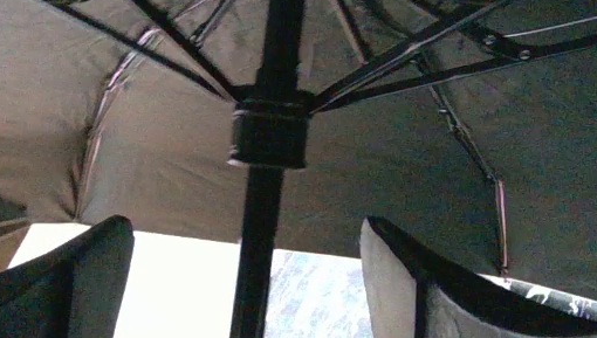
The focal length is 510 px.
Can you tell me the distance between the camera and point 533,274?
461 millimetres

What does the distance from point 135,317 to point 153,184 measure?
34.5cm

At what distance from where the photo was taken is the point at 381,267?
12.4 centimetres

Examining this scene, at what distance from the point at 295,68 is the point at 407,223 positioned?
34.2 cm

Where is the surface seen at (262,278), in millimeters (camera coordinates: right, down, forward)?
(-10, 32, 146)

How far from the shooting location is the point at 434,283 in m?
0.091

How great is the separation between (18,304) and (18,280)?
0.043ft

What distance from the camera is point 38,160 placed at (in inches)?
17.08

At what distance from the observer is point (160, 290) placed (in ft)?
2.487

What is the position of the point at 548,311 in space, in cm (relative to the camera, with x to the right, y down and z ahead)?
(3.8, 2.2, 7.8)

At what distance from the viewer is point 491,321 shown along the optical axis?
2.76 inches

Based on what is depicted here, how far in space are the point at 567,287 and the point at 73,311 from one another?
0.447m

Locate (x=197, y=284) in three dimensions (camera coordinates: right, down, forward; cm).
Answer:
(-16.0, 18.3, 79.4)

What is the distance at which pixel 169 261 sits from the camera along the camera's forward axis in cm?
77.1

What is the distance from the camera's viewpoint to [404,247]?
0.369ft

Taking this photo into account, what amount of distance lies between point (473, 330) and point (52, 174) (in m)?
0.456

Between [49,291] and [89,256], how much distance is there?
0.021m

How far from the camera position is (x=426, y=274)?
96 millimetres
